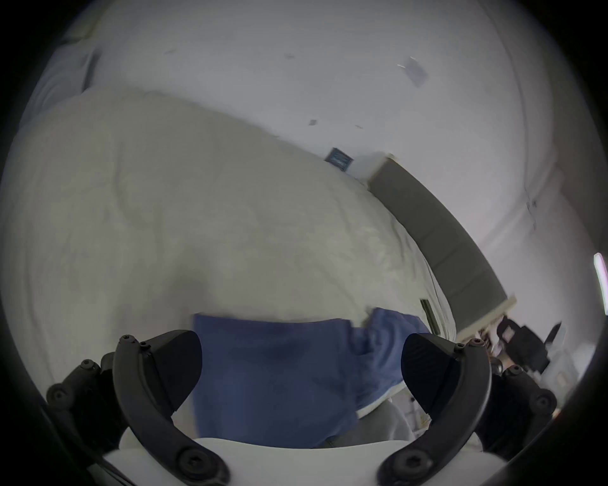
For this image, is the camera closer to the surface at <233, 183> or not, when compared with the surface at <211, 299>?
nope
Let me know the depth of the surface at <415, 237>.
The depth is 82.9 centimetres.
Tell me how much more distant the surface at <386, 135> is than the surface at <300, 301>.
Depth difference is 77.5 centimetres.
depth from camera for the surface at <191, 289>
Its depth is about 18.9 centimetres.
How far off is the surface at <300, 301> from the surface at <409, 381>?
Roughly 22.9 centimetres in a straight line.
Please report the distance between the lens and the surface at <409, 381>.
It's 6.2 centimetres away.
